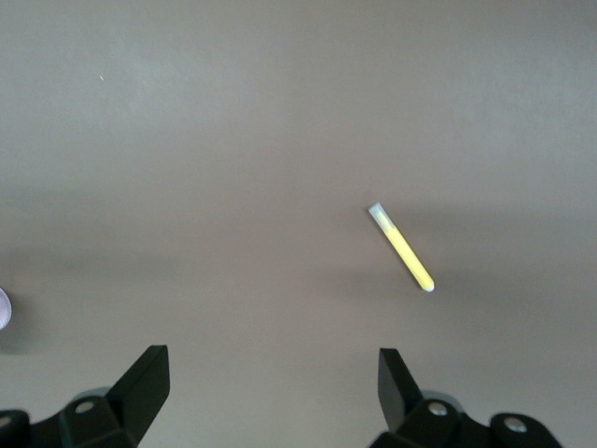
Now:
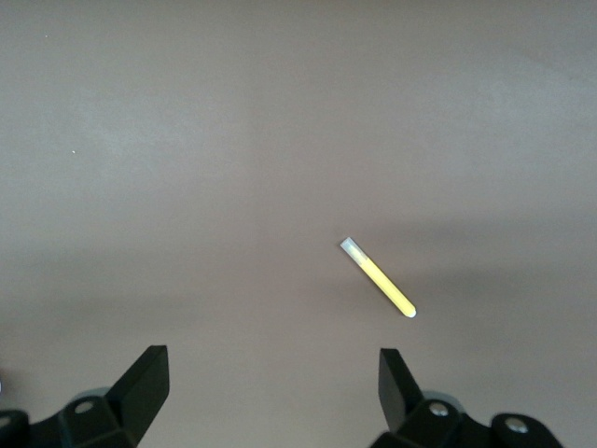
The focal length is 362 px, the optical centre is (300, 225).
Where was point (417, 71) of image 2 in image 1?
[477, 34]
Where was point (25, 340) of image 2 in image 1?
[36, 268]
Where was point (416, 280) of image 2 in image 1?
[439, 255]
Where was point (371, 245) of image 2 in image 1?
[400, 214]
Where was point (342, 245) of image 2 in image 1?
[371, 210]
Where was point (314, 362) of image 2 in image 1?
[325, 325]
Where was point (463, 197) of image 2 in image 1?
[501, 176]
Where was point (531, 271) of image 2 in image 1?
[556, 260]
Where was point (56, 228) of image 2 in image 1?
[76, 157]
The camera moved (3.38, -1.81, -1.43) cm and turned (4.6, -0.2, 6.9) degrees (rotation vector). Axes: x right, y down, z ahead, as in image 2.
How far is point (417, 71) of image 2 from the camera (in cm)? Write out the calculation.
Match in image 1: (477, 34)
Lens distortion: small
Corrected for the turn = (477, 34) rotated by (-4.6, 0.2, -6.9) degrees = (450, 51)
Shift in x = 450 - 417 = 33 px
Pixels from centre = 450 - 300 = 150 px
Depth = (focal length * move right - pixels from centre * move ahead) / shift = (362 * 3.38 - 150 * (-1.43)) / 33 = (1223.56 - (-214.5)) / 33 = 1438.06 / 33 = 43.6 cm
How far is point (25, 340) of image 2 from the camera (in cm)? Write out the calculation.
Match in image 1: (36, 268)
Lens distortion: small
Corrected for the turn = (36, 268) rotated by (-4.6, 0.2, -6.9) degrees = (43, 330)
Shift in x = 43 - 25 = 18 px
Pixels from centre = 43 - 300 = -257 px
Depth = (focal length * move right - pixels from centre * move ahead) / shift = (362 * 3.38 - (-257) * (-1.43)) / 18 = (1223.56 - 367.51) / 18 = 856.05 / 18 = 47.6 cm
